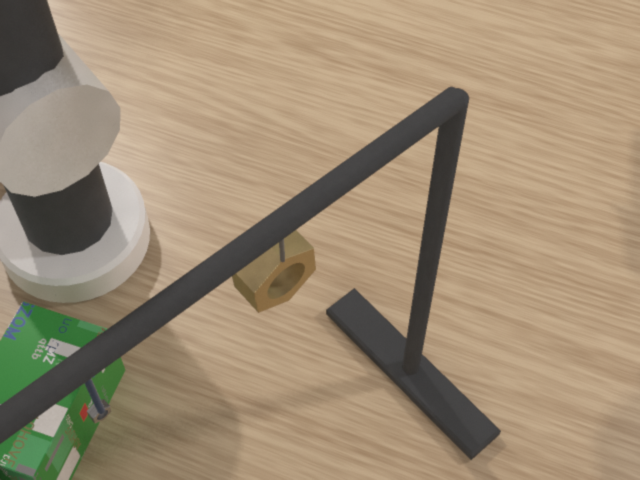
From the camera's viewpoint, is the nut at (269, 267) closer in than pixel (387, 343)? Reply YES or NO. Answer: YES
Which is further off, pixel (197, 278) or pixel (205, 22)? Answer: pixel (205, 22)
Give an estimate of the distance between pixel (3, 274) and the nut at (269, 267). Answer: roughly 40.6 cm
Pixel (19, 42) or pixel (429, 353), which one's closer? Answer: pixel (19, 42)
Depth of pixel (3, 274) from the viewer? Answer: roughly 83.5 cm
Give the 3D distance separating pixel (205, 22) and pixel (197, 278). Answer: roughly 58.3 cm
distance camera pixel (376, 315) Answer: roughly 80.0 cm
